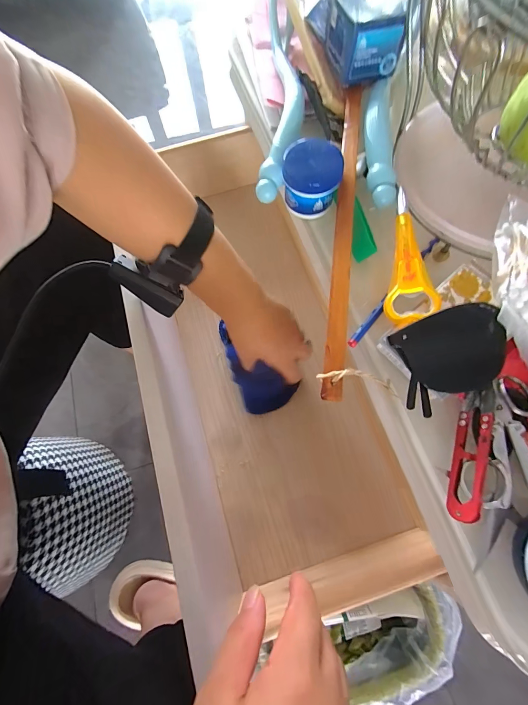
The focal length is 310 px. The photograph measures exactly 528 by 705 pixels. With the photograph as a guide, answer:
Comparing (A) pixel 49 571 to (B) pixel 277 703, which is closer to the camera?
(B) pixel 277 703

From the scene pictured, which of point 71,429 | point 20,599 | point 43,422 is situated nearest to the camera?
point 20,599

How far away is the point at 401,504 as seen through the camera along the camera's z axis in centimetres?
38.9

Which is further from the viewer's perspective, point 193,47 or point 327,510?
point 193,47

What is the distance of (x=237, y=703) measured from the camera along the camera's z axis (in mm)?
141

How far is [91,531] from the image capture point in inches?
19.70

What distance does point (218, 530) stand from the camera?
1.226 ft

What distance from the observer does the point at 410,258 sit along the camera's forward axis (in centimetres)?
23.8

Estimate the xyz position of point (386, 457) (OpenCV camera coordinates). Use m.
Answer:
(0.167, 0.142, 0.424)

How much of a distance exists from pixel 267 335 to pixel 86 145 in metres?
0.211

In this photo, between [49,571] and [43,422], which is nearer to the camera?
[49,571]

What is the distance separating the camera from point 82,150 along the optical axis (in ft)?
0.671

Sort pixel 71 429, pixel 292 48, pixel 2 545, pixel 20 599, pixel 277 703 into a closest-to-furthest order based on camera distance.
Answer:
pixel 277 703 → pixel 2 545 → pixel 20 599 → pixel 292 48 → pixel 71 429

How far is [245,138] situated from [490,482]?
0.530 meters

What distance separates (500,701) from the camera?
52.7cm

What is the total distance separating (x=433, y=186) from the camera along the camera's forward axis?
32.9 cm

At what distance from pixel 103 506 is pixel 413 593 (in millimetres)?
507

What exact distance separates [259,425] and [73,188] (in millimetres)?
348

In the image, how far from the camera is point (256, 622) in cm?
17.9

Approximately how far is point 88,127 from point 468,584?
38.3 cm

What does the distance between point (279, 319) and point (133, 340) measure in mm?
163

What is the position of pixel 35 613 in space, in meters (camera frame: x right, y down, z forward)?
(-0.219, 0.250, 0.299)

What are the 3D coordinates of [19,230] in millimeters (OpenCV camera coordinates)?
(-150, -75, 191)
